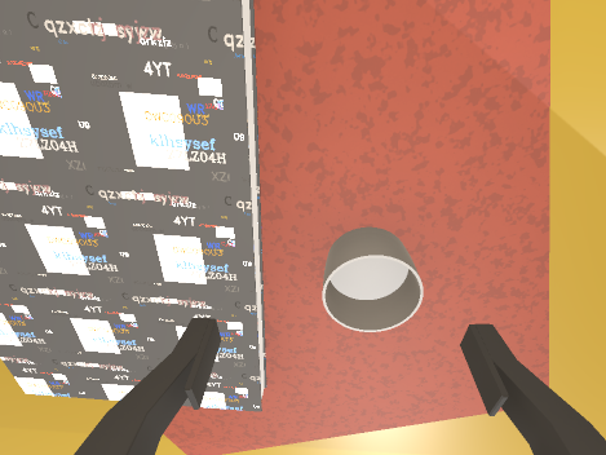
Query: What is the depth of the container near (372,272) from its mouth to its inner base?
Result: Around 2.2 cm.
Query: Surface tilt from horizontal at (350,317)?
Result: Around 88 deg.
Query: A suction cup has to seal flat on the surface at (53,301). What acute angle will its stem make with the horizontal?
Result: Around 90 deg.
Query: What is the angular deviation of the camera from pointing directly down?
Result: Around 29 deg.
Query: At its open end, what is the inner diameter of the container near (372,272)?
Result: Around 4.6 cm.
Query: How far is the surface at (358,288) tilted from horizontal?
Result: Around 0 deg.
